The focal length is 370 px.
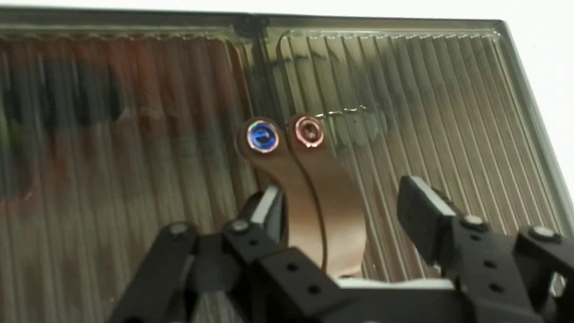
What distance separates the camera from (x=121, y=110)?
15.5 cm

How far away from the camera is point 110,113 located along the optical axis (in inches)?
6.04

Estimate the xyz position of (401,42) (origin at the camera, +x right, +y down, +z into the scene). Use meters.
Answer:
(0.071, -0.074, 0.231)

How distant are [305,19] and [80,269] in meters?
0.163

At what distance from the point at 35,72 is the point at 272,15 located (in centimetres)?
11.4

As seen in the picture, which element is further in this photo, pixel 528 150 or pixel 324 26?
pixel 528 150

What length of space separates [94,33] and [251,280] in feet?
0.411

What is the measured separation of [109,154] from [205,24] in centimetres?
7.8

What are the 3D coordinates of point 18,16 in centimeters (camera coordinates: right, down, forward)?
(-10.8, -5.9, 14.5)

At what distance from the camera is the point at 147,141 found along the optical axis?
0.157 metres

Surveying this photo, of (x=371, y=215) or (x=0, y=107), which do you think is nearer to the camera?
(x=0, y=107)

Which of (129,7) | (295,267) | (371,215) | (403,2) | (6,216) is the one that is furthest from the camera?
(403,2)

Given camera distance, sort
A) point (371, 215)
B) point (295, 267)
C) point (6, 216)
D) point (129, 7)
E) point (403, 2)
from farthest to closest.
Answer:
point (403, 2), point (371, 215), point (129, 7), point (6, 216), point (295, 267)

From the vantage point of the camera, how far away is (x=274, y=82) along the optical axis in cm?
18.8

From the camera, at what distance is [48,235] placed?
13.5cm

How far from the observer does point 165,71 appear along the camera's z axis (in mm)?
167

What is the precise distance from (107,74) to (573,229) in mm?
286

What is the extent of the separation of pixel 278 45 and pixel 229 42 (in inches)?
1.05

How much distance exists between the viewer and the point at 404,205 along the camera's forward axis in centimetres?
16.2

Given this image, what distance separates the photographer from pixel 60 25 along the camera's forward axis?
15.2 centimetres

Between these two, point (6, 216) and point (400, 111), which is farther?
point (400, 111)

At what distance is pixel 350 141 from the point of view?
0.200 metres

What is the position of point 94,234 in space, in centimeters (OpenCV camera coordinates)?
(-7.5, 2.8, 14.1)
